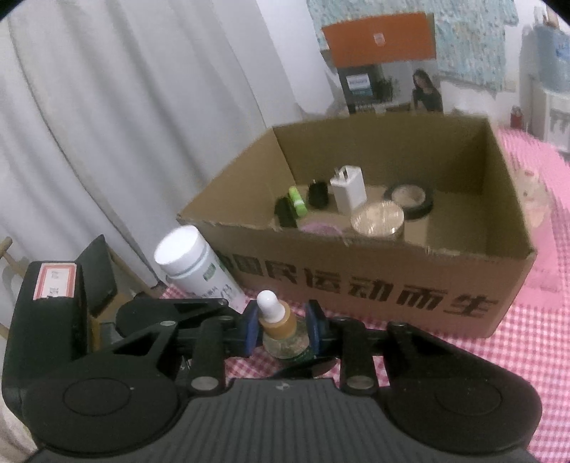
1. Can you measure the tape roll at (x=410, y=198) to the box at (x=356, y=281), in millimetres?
Roughly 173mm.
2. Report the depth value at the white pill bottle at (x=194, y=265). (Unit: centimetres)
Close to 22.5cm.
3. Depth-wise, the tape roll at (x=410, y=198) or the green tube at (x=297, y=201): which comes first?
The tape roll is the nearer one.
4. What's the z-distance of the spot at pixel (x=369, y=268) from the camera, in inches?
The camera is 6.7in from the spot at pixel (x=369, y=268).
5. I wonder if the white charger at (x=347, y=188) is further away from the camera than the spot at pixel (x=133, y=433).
Yes.
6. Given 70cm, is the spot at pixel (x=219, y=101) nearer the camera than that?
No.
